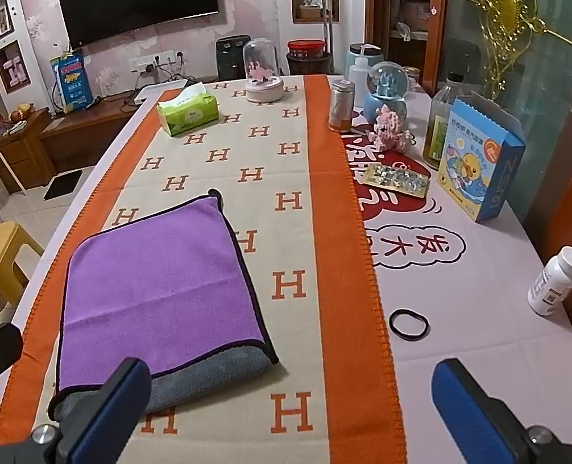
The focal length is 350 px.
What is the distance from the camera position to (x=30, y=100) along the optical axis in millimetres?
2050

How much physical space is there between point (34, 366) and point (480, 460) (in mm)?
533

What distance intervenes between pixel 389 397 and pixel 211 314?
24.0cm

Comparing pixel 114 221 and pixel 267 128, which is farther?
pixel 267 128

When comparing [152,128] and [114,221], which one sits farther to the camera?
[152,128]

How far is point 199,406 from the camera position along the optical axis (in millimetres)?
344

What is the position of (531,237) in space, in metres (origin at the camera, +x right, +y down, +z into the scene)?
(0.458, 0.001, 0.535)

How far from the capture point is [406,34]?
1487 mm

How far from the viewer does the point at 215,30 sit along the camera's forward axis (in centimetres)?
199.5

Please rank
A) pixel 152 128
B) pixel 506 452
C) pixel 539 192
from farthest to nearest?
pixel 152 128
pixel 539 192
pixel 506 452

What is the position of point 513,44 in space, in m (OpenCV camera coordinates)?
(0.445, -0.386, 0.507)

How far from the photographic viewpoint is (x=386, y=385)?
1.150ft

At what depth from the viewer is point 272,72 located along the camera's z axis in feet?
2.872

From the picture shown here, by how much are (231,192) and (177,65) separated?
197.6 centimetres

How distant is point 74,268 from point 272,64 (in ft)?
2.265

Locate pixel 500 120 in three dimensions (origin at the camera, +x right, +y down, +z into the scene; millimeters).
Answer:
(324, -177, 439)

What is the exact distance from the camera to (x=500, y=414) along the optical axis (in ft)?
0.234

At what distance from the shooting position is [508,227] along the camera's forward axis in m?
0.521

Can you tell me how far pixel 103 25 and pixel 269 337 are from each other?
2.418 meters

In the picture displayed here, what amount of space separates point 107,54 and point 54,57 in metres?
0.464

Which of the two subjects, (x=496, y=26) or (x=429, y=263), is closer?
(x=429, y=263)

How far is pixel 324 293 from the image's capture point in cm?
44.8

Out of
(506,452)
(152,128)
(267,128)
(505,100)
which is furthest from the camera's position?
(152,128)
